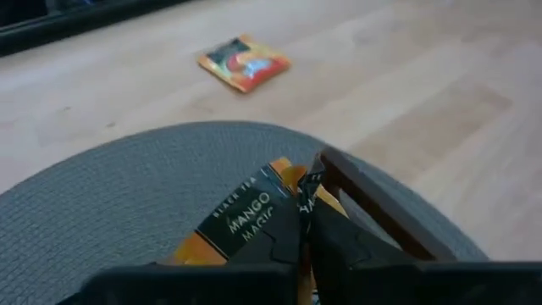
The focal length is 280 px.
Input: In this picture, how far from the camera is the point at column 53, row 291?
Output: 6in
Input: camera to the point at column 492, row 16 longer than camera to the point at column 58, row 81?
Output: Yes
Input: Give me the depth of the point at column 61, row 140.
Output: 9in
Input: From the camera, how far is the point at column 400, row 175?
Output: 8in
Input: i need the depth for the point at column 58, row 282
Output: 6in
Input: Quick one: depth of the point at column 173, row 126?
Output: 9in
